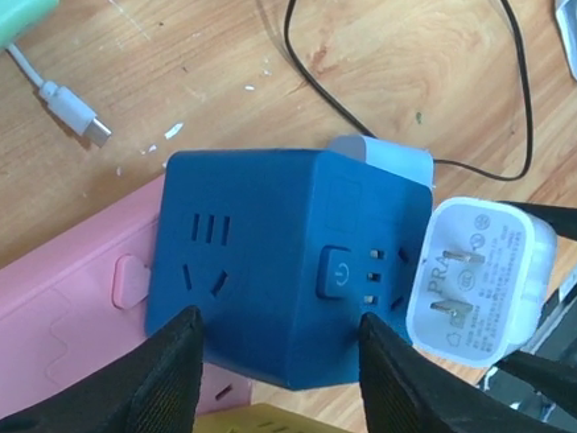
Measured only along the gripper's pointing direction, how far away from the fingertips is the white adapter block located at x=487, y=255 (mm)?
11

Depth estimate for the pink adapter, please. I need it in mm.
152

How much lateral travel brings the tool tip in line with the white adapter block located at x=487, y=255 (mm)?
right by 53

